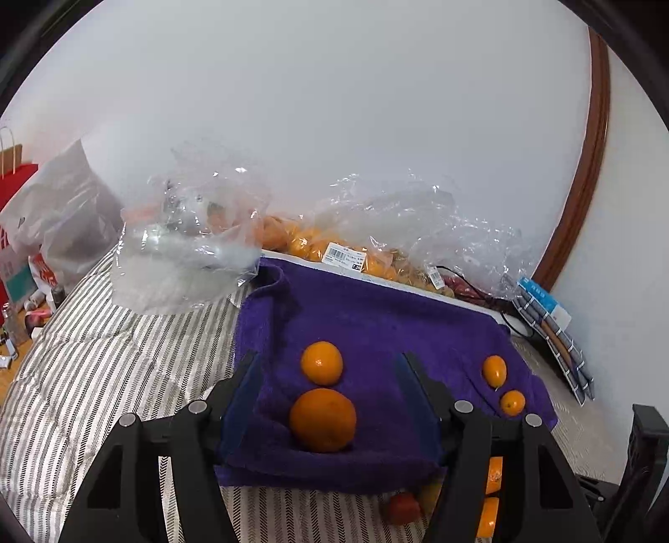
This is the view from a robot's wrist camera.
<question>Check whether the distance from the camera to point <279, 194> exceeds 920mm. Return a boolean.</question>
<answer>false</answer>
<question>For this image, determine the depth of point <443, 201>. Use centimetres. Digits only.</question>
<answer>43.5</answer>
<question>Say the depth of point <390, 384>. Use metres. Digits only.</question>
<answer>0.216</answer>
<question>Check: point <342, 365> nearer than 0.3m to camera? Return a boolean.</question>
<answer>true</answer>
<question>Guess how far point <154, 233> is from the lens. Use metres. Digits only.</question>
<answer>0.171</answer>
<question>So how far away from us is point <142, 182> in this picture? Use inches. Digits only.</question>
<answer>13.0</answer>
